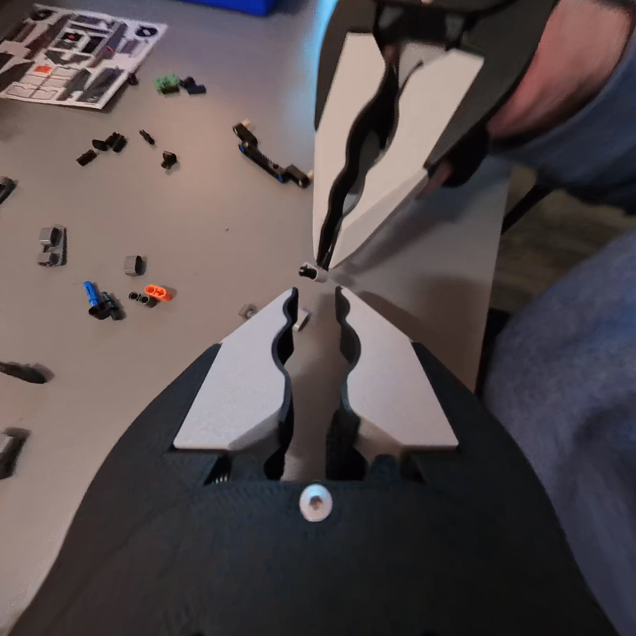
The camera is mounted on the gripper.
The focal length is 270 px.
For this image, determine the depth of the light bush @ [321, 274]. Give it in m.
Approximately 0.144m.

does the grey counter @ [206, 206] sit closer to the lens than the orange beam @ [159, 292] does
Nope.

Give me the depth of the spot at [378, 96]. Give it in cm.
Approximately 12.2cm.

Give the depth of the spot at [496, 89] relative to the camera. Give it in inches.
Approximately 4.0in.

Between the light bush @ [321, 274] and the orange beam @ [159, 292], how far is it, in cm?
Approximately 12.2cm.

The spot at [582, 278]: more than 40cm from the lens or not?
Nope.

